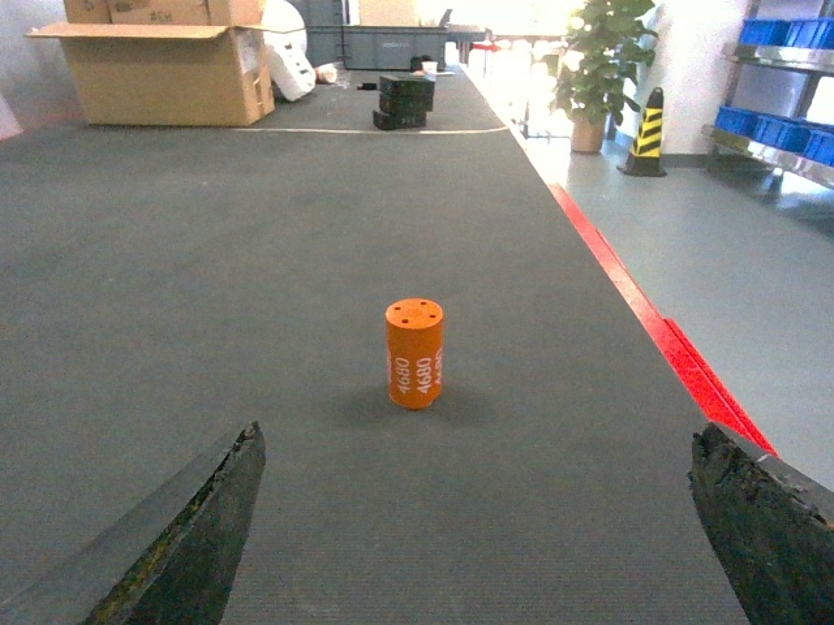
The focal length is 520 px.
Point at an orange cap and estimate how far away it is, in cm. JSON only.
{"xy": [412, 319], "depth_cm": 39.6}
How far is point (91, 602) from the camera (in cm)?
6.2
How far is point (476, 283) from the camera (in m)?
0.63
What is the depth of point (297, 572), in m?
0.30
